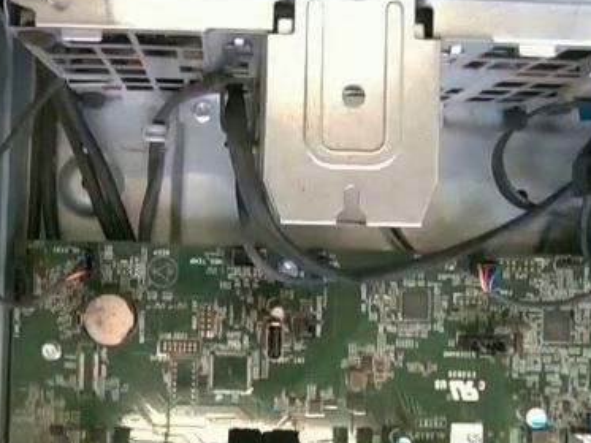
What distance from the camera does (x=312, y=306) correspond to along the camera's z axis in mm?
257

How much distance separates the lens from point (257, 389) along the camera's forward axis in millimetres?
254

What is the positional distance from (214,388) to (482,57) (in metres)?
0.16

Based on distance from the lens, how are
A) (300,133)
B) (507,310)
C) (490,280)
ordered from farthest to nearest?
(507,310) > (490,280) > (300,133)

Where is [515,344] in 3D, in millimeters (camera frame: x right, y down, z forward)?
(88, 50, 266)

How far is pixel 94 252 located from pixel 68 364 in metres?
0.05

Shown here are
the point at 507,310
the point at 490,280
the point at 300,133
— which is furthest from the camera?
the point at 507,310

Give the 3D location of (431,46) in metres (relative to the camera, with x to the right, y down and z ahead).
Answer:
(0.037, -0.048, 0.178)

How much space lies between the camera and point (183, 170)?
0.27 meters

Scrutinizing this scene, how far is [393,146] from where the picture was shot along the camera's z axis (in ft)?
0.58

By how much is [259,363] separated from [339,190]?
0.11 metres

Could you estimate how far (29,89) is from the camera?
0.815 ft

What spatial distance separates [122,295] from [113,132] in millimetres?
71

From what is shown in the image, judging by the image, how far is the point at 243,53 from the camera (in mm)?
194

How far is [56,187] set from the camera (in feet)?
0.85

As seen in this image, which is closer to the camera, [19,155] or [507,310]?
[19,155]

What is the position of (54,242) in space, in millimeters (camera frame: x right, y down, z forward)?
(-97, 9, 245)

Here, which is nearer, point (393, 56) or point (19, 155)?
point (393, 56)

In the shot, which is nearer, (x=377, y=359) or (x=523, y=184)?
(x=377, y=359)

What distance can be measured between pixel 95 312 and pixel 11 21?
0.383 ft

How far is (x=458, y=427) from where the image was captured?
26.3 cm

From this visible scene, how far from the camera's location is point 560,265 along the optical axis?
26.8 cm
